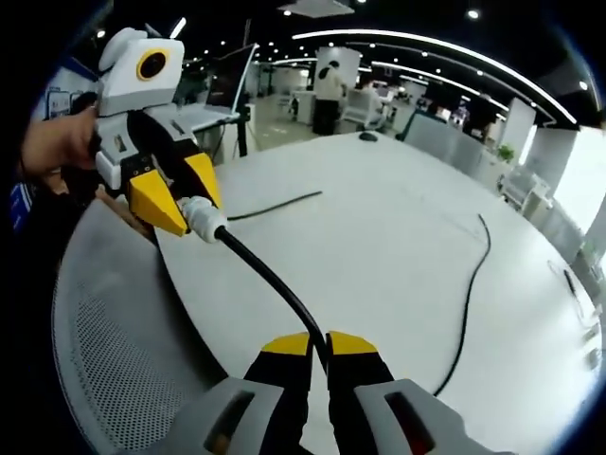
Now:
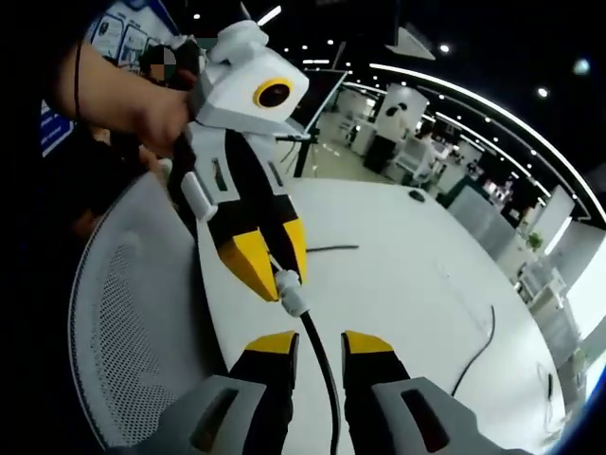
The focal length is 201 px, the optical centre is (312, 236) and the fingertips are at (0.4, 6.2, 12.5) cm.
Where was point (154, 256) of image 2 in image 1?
[119, 270]
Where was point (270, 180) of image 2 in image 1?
[170, 132]
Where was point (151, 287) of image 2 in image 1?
[123, 299]
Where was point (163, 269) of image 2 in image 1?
[130, 280]
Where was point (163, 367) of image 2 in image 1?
[155, 383]
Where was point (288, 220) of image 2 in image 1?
[189, 155]
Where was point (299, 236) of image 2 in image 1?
[206, 168]
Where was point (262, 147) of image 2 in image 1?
[163, 113]
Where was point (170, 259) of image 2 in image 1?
[137, 270]
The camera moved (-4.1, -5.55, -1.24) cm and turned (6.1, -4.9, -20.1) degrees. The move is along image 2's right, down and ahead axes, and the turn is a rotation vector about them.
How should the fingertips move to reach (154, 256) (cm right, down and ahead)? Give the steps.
Match in image 1: (119, 270)
Lens distortion: too large to triangulate
Depth ≈ 21.4 cm
Right of the camera ≈ -21.8 cm
Down from the camera ≈ 2.8 cm
From the fingertips = (right, down, depth) − fingertips = (-21.8, 2.8, 21.4) − (0.4, 6.2, 12.5) = (-22.2, -3.4, 8.9) cm
If I closed now, would that point be between the fingertips? no
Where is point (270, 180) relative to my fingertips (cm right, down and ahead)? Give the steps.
Match in image 1: (170, 132)
Lens distortion: too large to triangulate
Depth ≈ 14.5 cm
Right of the camera ≈ -3.2 cm
Down from the camera ≈ -4.2 cm
From the fingertips = (right, down, depth) − fingertips = (-3.2, -4.2, 14.5) − (0.4, 6.2, 12.5) = (-3.6, -10.4, 2.0) cm
If I closed now, would that point be between the fingertips? no
